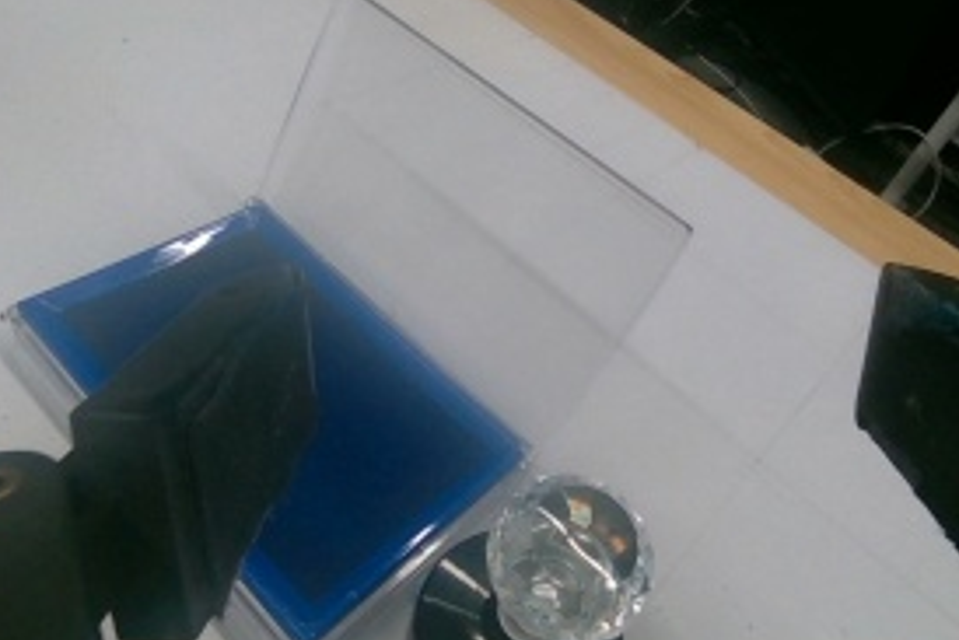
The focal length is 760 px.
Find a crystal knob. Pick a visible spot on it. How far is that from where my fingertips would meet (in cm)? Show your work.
Where the fingertips would meet: pixel (587, 331), depth ≈ 11.2 cm
Crystal knob: pixel (568, 561), depth ≈ 14.7 cm
Ahead = object depth − fingertip depth = 14.7 − 11.2 = 3.5 cm
Right of the fingertips ≈ -0.1 cm
Down from the fingertips ≈ 4.7 cm
Total distance = √(ahead² + right² + down²) = √(3.5² + (-0.1)² + 4.7²) = 5.9 cm
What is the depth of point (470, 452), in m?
0.22
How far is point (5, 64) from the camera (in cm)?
31.2
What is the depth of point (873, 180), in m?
1.67
